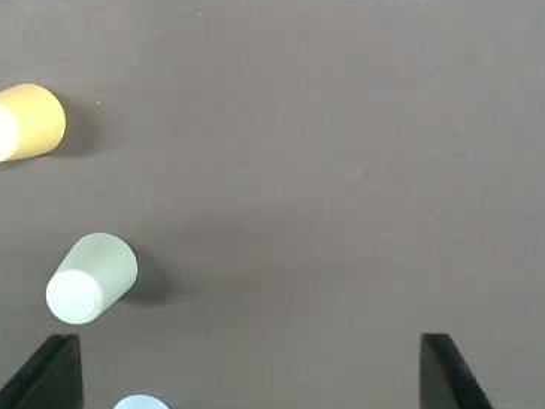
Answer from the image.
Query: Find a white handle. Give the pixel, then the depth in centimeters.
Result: I can't spot any white handle.
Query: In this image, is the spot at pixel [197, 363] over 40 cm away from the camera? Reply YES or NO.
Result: YES.
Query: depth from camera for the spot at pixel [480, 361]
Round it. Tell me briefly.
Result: Relative to the camera, the spot at pixel [480, 361] sits at a depth of 66 cm.
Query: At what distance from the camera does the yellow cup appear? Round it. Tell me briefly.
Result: In this image, the depth of the yellow cup is roughly 52 cm.
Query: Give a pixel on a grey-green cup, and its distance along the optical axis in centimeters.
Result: [91, 279], 56 cm
